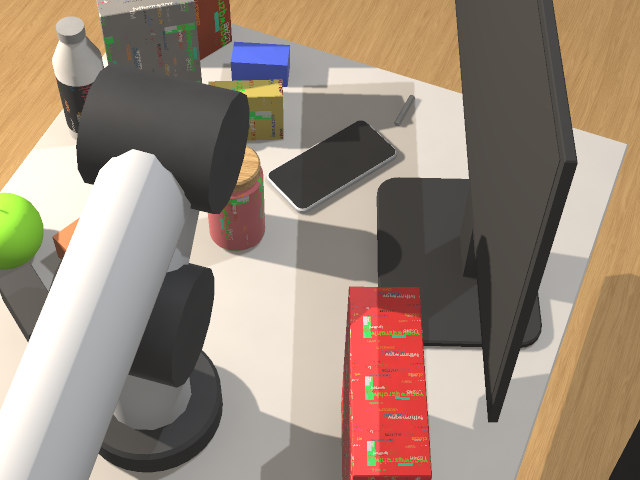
Question: Could you check which is nearer to the camera, the monitor at 503,194 or the bottle at 74,68?
1) the bottle
2) the monitor
Answer: 2)

Question: nearer the camera? pixel 251,67 or pixel 505,358
1) pixel 251,67
2) pixel 505,358
Answer: 2)

Question: depth from camera for the phone at 331,166
1) 2.33m
2) 0.72m
3) 1.30m
4) 0.40m
Answer: 3)

Question: Find the depth of the box at 384,387.
1) 0.48m
2) 0.90m
Answer: 2)

